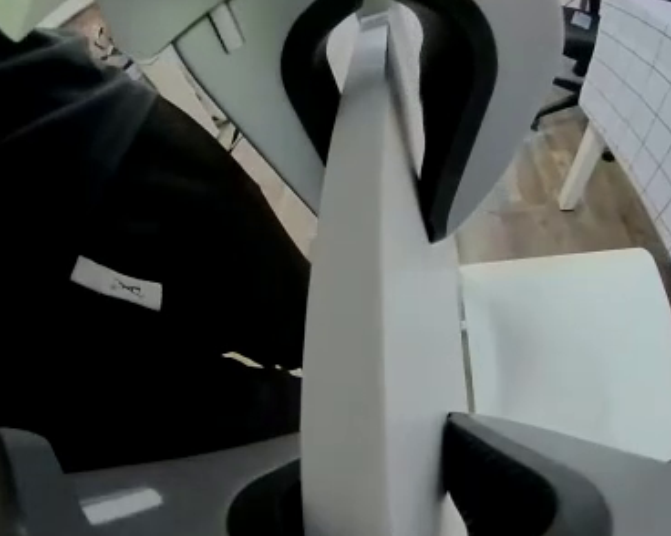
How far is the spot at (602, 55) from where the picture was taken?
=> I'd say 32.9 cm.
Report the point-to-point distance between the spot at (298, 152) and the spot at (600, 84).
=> My estimate is 75.5 cm.
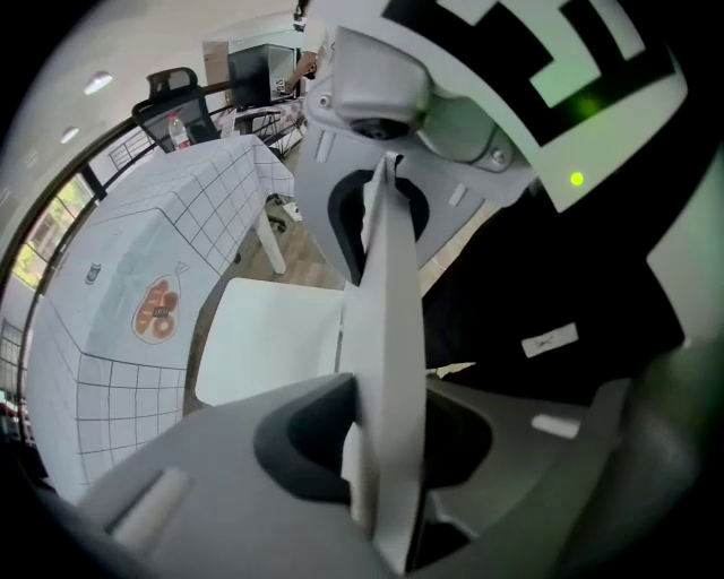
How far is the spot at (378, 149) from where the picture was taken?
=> I'd say 6.3 cm.
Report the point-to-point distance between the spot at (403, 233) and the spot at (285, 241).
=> My estimate is 119.2 cm.
